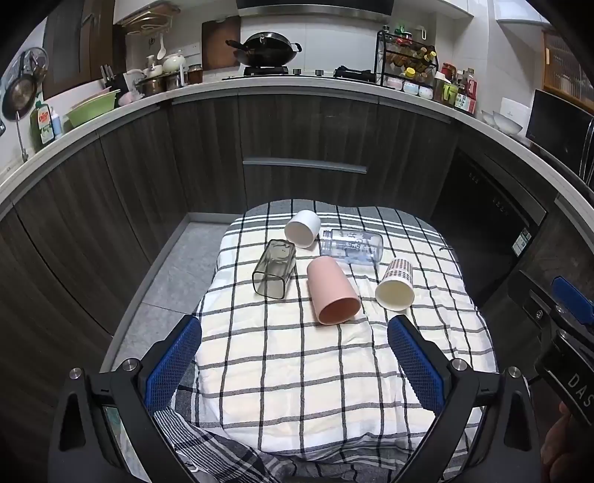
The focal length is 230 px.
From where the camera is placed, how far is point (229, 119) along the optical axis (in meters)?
0.88

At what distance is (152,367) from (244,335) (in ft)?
0.99

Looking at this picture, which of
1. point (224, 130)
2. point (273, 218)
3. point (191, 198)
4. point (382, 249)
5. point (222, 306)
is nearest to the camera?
point (222, 306)

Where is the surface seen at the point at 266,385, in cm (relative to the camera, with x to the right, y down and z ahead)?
(-4.1, 19.5, 29.2)

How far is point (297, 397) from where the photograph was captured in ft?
0.92

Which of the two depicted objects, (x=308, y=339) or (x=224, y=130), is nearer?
(x=308, y=339)

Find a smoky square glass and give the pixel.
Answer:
[275,269]

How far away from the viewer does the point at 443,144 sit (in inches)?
31.83

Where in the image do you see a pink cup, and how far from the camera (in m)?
(332, 292), 0.341 m

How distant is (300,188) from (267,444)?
1045 mm

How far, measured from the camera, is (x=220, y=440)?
200 millimetres

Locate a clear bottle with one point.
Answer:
[351, 247]

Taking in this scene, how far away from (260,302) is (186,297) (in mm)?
728

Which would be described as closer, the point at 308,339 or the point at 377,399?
the point at 377,399

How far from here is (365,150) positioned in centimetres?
92.0

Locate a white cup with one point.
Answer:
(303, 229)

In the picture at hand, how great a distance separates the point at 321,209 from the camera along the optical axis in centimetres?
61.9

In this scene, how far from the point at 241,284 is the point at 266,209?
0.841 ft

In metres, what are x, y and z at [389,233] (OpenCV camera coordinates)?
(0.248, -0.047, 0.555)

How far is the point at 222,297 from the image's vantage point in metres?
0.41

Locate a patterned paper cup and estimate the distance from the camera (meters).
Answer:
[395, 284], 0.364 meters

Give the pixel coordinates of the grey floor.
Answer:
(178, 271)

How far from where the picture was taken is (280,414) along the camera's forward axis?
0.26m
